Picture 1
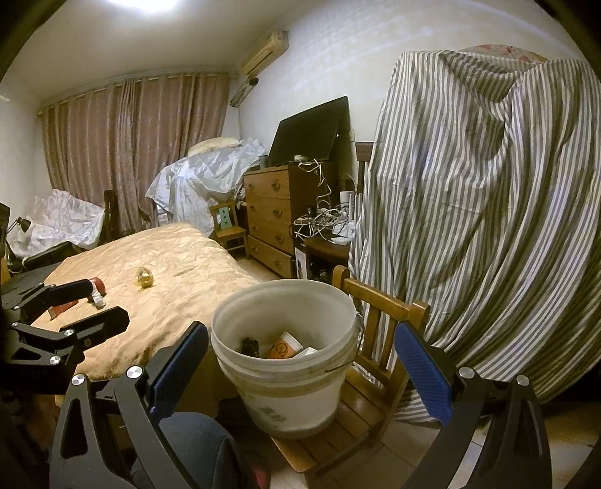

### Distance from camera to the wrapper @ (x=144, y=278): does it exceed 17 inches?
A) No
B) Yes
B)

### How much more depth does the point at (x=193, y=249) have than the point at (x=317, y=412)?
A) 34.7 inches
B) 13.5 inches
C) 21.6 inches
C)

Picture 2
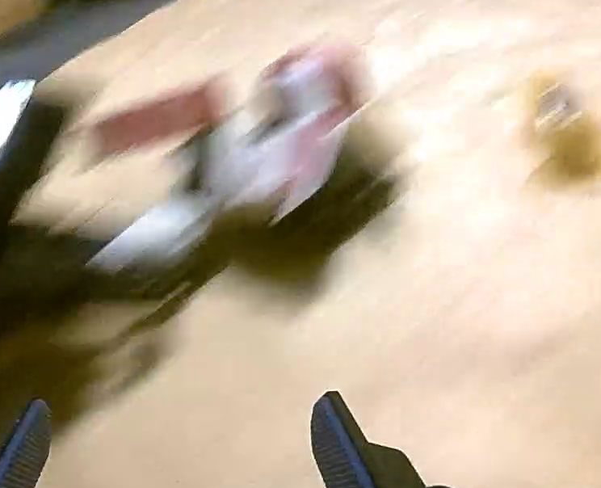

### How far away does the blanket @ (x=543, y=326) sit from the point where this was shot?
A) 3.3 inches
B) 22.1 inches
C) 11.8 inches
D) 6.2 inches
C)

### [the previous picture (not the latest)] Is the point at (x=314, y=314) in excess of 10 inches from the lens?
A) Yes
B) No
A)

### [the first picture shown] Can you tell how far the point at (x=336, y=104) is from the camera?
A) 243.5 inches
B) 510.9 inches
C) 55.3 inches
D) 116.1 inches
C)

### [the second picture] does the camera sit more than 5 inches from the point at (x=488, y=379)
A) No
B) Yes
B)

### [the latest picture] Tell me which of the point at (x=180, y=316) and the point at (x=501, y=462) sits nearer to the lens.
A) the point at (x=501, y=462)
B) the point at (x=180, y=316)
A)

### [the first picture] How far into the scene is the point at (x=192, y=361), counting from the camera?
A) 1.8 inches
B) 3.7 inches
B)

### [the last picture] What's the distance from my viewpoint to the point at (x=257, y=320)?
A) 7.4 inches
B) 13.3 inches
B)

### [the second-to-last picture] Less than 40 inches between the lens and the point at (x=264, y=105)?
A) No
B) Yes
A)

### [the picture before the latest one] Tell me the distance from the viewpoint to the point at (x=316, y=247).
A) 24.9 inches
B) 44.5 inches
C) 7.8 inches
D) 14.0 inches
B)

